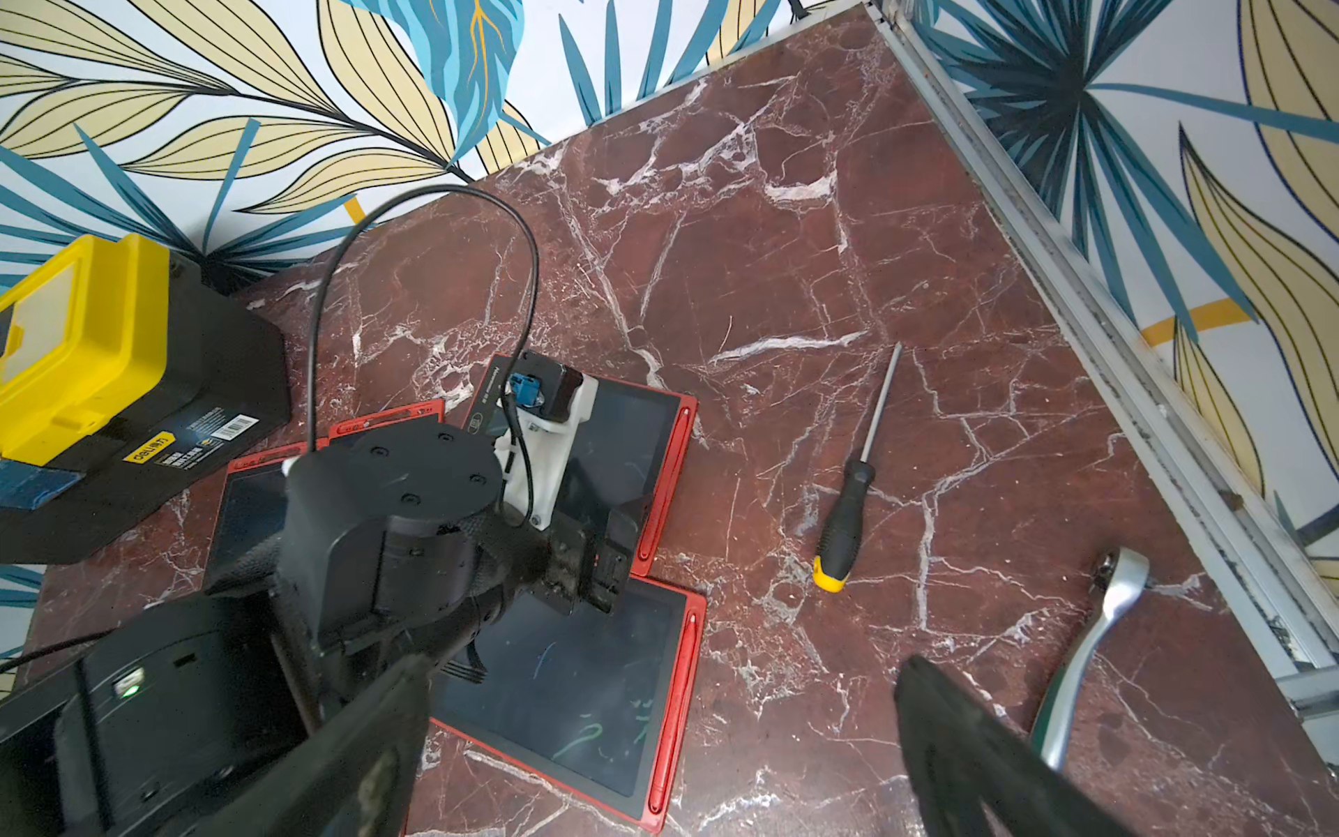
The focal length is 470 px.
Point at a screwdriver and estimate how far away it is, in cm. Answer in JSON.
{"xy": [844, 527], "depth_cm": 32.0}
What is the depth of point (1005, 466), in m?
0.327
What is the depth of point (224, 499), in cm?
53.0
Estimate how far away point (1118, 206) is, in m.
0.354
